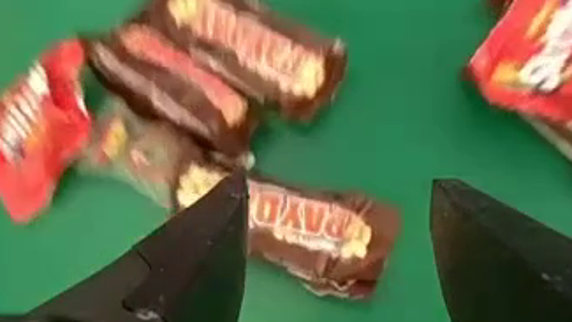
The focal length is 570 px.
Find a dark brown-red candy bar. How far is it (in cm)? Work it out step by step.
Pixel: (282, 64)
Edges: (224, 76), (267, 7)
Apparent size = √((267 − 224)² + (76 − 7)²) = 81 px
Physical size ≈ 3.8 cm
Depth = focal length × physical size ÷ apparent size = 570 × 3.8 ÷ 81 = 26.7 cm
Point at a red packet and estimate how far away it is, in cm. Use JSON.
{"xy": [36, 122], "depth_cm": 25.3}
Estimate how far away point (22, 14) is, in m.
0.310
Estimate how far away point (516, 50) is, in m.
0.228
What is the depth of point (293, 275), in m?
0.222
